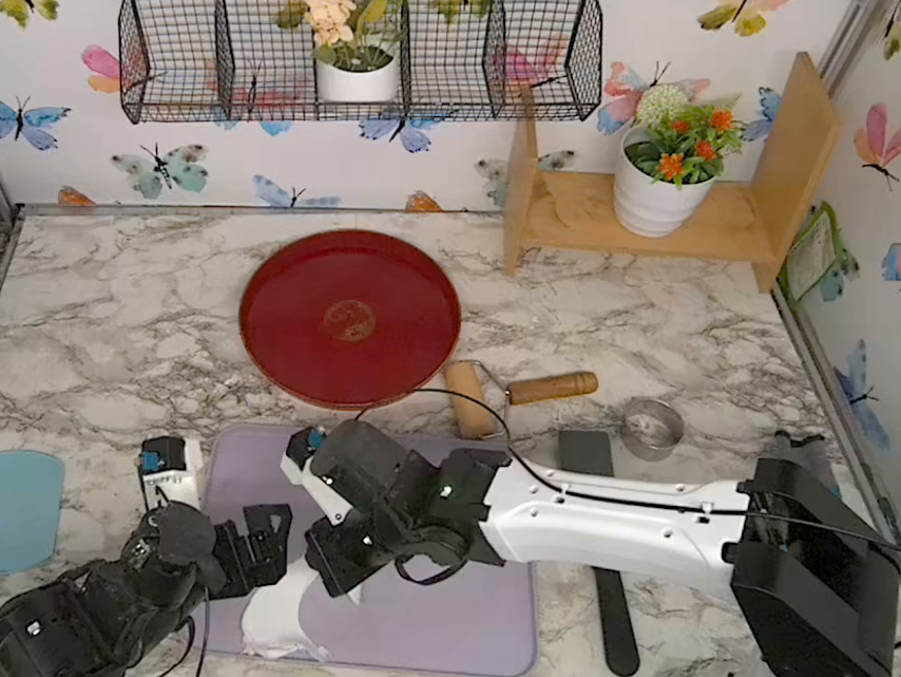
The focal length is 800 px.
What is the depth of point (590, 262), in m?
1.169
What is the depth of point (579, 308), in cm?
112.2
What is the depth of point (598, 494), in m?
0.540
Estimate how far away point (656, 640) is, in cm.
83.7
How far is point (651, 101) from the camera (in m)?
1.042
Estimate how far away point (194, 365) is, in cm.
105.8
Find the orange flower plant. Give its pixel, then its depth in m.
(686, 142), 0.996 m
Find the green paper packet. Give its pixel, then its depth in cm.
(816, 257), 112.8 cm
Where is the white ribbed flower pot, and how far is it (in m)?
(646, 207), 1.050 m
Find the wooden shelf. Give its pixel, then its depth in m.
(751, 223), 1.121 m
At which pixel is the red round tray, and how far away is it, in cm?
(346, 318), 110.2 cm
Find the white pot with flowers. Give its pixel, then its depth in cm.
(352, 76), 93.4 cm
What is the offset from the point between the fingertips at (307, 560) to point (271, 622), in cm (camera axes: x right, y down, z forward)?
-3.9, 7.3, 2.2
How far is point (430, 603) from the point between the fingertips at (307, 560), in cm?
15.0
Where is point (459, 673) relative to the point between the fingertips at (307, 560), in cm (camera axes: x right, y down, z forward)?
15.5, 11.3, -0.6
